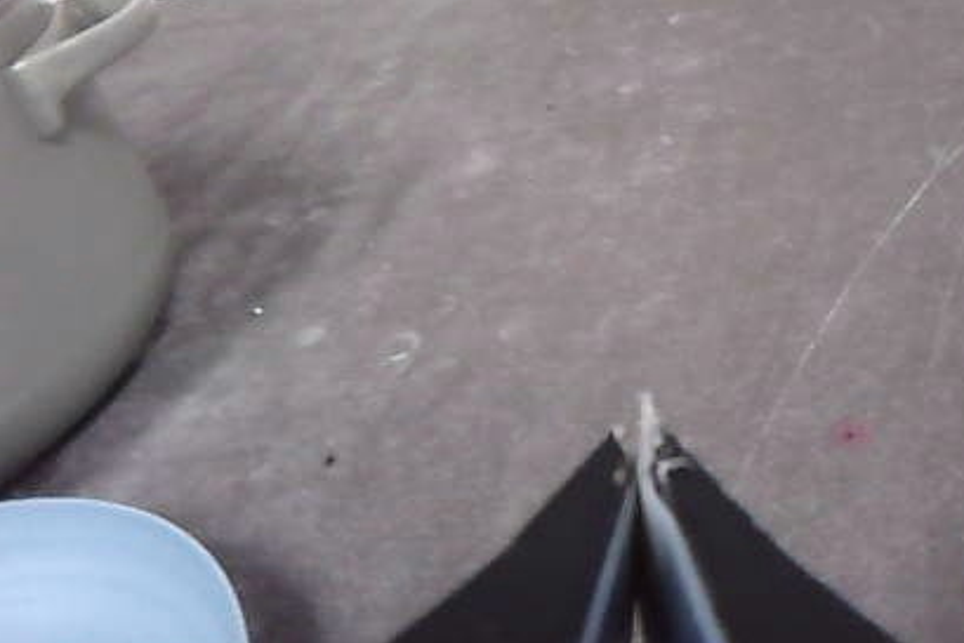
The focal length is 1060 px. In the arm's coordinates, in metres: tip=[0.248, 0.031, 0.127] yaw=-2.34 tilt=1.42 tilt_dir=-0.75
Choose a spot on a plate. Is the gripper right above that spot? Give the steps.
Plate: pixel (31, 632)
Going straight down, the gripper lands: below the picture
Error right in the picture ≈ -0.181 m
Error up in the picture ≈ 0.092 m
Picture right, in the arm's axes = (cos(yaw), sin(yaw)) = (cos(-2.34), sin(-2.34)) = (-0.696, -0.718)
Picture up, in the arm's axes = (-sin(yaw), cos(yaw)) = (0.718, -0.696)
Move = error right × picture right + error up × picture up = -0.181 × (-0.696, -0.718) + 0.092 × (0.718, -0.696) = (0.192, 0.066) m
New position = tip + move = (0.248, 0.031) + (0.192, 0.066) = (0.440, 0.097) m
Distance to move = √(0.192² + 0.066²) = 0.203 m
Lined up (within 0.02 m)? 0.203 ≥ 0.02, so no
